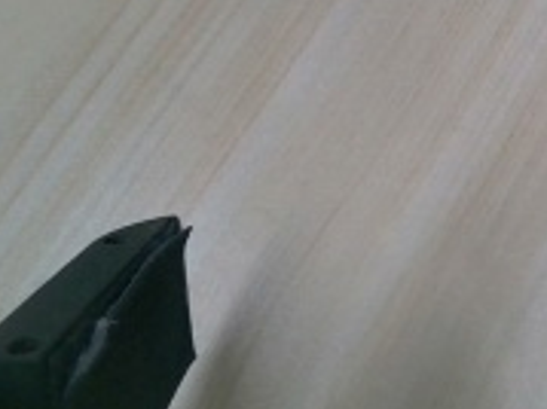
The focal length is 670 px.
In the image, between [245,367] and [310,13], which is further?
[310,13]

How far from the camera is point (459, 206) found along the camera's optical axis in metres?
0.137

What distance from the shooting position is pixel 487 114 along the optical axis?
14.5 centimetres

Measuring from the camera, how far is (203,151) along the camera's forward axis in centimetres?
14.1

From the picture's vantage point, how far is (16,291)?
0.429 ft

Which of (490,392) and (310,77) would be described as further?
(310,77)

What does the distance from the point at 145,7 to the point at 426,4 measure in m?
0.065

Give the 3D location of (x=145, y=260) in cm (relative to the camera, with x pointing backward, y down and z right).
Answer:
(-8.8, 0.7, -1.6)

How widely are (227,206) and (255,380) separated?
35mm

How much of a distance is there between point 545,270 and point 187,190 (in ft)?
0.247

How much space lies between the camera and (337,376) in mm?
124

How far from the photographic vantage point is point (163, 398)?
9.1 cm

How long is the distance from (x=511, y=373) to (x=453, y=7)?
0.285ft

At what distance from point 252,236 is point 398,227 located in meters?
0.030

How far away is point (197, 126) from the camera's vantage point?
0.471 ft

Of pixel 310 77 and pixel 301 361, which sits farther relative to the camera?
pixel 310 77

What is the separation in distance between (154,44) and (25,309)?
8.9cm

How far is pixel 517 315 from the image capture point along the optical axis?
0.419 ft

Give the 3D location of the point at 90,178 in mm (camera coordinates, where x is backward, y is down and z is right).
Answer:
(-139, -5, -36)

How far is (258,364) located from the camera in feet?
0.410

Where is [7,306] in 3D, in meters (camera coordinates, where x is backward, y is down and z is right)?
(-0.130, 0.019, -0.048)
